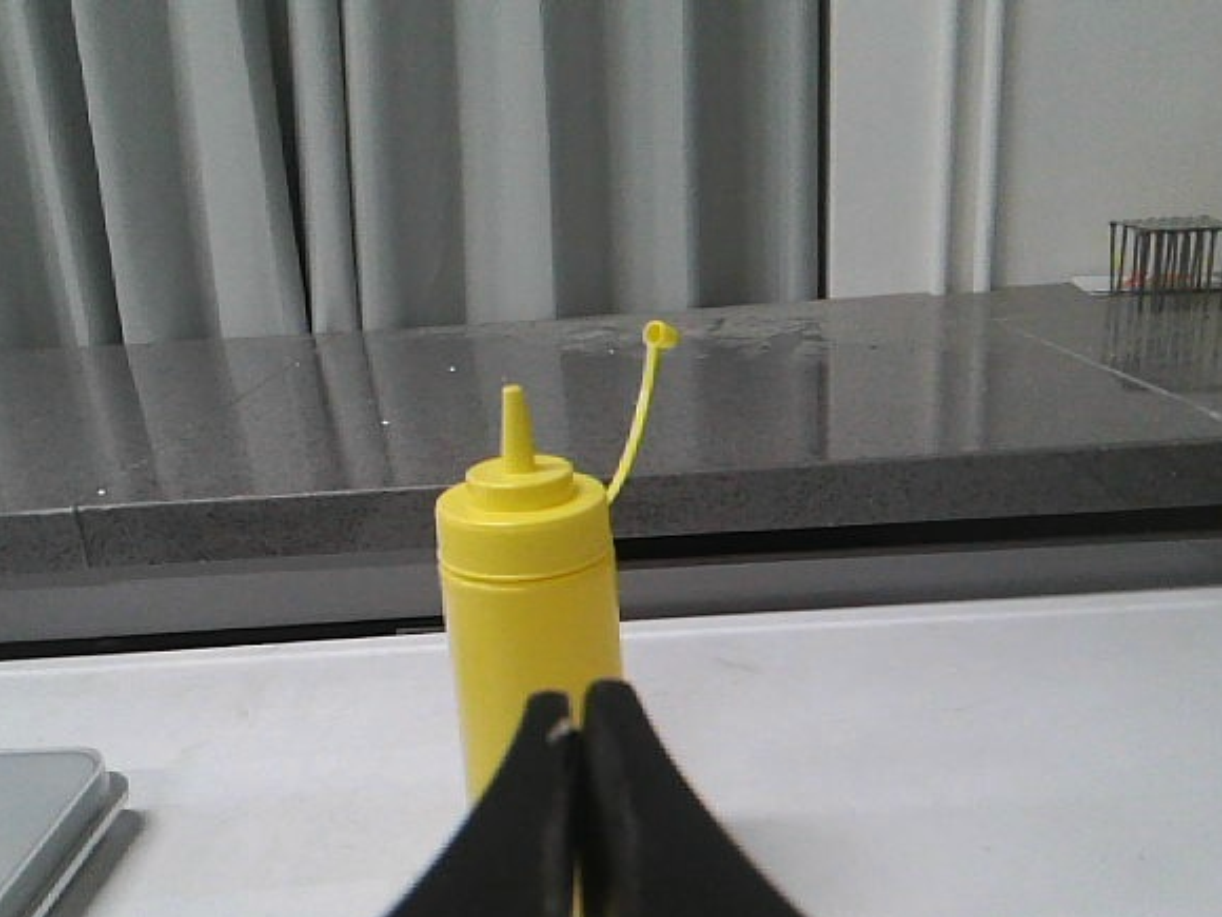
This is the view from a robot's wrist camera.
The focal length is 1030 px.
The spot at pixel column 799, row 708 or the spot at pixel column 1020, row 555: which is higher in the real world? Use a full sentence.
The one that's higher is the spot at pixel column 1020, row 555.
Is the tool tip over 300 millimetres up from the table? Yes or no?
no
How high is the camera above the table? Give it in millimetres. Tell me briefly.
The lens's height over the table is 279 millimetres.
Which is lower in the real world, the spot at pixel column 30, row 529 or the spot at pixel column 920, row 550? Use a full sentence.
Of the spot at pixel column 30, row 529 and the spot at pixel column 920, row 550, the spot at pixel column 920, row 550 is lower.
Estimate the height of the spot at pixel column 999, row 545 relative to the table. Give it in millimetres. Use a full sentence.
Measured up from the table, the spot at pixel column 999, row 545 is at 32 millimetres.
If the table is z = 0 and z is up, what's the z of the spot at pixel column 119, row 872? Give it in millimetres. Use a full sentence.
Measured up from the table, the spot at pixel column 119, row 872 is at 0 millimetres.
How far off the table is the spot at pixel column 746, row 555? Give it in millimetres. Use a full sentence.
Relative to the table, the height of the spot at pixel column 746, row 555 is 32 millimetres.
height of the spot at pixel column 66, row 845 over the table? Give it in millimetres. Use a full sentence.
Measured up from the table, the spot at pixel column 66, row 845 is at 28 millimetres.
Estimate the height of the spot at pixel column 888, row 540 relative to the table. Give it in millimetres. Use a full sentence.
The spot at pixel column 888, row 540 is 35 millimetres above the table.
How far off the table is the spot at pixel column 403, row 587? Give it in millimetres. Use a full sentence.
Measured up from the table, the spot at pixel column 403, row 587 is at 28 millimetres.
